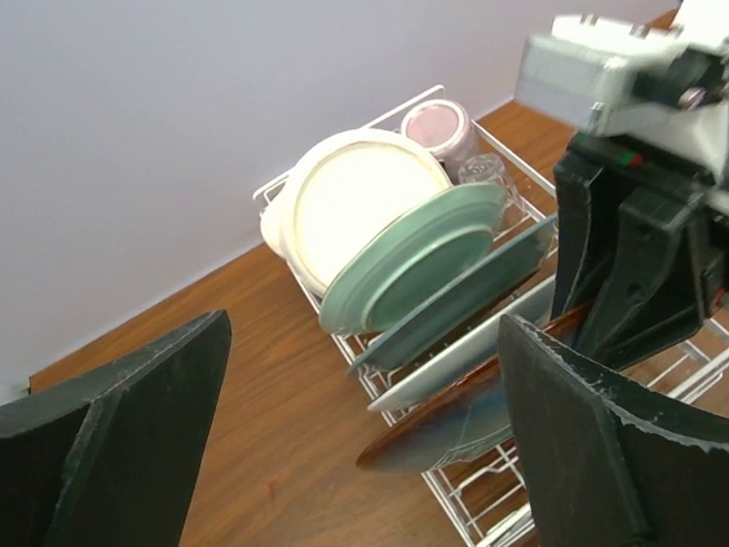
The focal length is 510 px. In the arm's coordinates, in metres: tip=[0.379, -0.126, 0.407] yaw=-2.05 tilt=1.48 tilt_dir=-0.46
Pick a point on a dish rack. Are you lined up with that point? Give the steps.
Dish rack: at (482, 498)
Going straight down, the gripper lands at: (431, 450)
Offset right in the image ≈ 0.015 m
Offset up in the image ≈ 0.013 m (measured in the arm's xy plane; from this camera angle, the point appears below the landing spot)
Image right, in the arm's axes = (cos(yaw), sin(yaw)) = (cos(-2.05), sin(-2.05)) = (-0.461, -0.887)
Image up, in the arm's axes = (-sin(yaw), cos(yaw)) = (0.887, -0.461)
Move = offset right × image right + offset up × image up = 0.015 × (-0.461, -0.887) + 0.013 × (0.887, -0.461) = (0.005, -0.019) m
Goal = tip + move = (0.379, -0.126) + (0.005, -0.019) = (0.384, -0.145) m
Distance to move = √(0.005² + (-0.019)²) = 0.01965 m
Lined up (within 0.02 m)? 0.01965 < 0.02, so yes
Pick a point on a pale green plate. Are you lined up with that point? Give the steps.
Pale green plate: at (440, 237)
Going straight down, the gripper lands at: (431, 450)
Offset right in the image ≈ 0.011 m
Offset up in the image ≈ 0.158 m
Image right, in the arm's axes = (cos(yaw), sin(yaw)) = (cos(-2.05), sin(-2.05)) = (-0.461, -0.887)
Image up, in the arm's axes = (-sin(yaw), cos(yaw)) = (0.887, -0.461)
Move = offset right × image right + offset up × image up = 0.011 × (-0.461, -0.887) + 0.158 × (0.887, -0.461) = (0.135, -0.083) m
Goal = tip + move = (0.379, -0.126) + (0.135, -0.083) = (0.514, -0.209) m
Distance to move = √(0.135² + (-0.083)²) = 0.158 m
Lined up (within 0.02 m)? 0.158 ≥ 0.02, so no
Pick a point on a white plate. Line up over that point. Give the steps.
White plate: at (475, 347)
Going straight down, the gripper lands at: (431, 450)
Offset right in the image ≈ 0.028 m
Offset up in the image ≈ 0.064 m
Image right, in the arm's axes = (cos(yaw), sin(yaw)) = (cos(-2.05), sin(-2.05)) = (-0.461, -0.887)
Image up, in the arm's axes = (-sin(yaw), cos(yaw)) = (0.887, -0.461)
Move = offset right × image right + offset up × image up = 0.028 × (-0.461, -0.887) + 0.064 × (0.887, -0.461) = (0.044, -0.054) m
Goal = tip + move = (0.379, -0.126) + (0.044, -0.054) = (0.423, -0.180) m
Distance to move = √(0.044² + (-0.054)²) = 0.070 m
Lined up already (within 0.02 m)? 0.070 ≥ 0.02, so no
